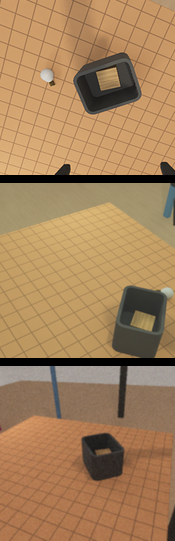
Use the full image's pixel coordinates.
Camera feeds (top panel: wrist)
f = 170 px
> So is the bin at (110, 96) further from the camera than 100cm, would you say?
no
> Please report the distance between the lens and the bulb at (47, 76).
45.1cm
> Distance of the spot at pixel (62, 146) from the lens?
55.1cm
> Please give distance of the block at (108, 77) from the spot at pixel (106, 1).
18.2cm
